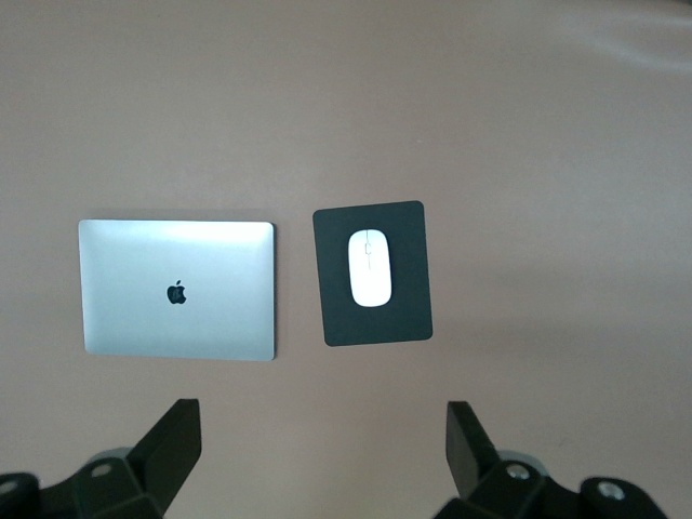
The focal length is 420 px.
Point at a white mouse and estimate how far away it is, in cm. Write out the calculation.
Position in the image: (369, 249)
Edges: (366, 229), (372, 306)
Apparent size = √((372 − 366)² + (306 − 229)²) = 77 px
Actual size ≈ 11.2 cm
Distance = focal length × actual size ÷ apparent size = 420 × 11.2 ÷ 77 = 61.1 cm
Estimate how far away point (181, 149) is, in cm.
62.6
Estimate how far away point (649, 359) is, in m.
0.62
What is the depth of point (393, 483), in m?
0.66
